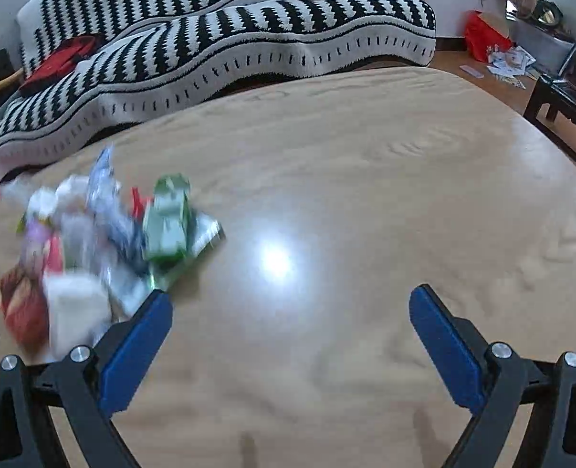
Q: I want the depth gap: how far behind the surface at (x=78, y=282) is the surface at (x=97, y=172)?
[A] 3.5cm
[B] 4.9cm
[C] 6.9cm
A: B
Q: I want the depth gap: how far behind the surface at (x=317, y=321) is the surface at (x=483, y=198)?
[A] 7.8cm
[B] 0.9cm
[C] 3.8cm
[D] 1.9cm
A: C
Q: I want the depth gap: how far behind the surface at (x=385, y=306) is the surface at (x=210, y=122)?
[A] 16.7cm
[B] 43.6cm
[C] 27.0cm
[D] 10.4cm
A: A
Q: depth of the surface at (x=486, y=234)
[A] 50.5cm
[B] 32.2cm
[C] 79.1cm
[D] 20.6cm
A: D
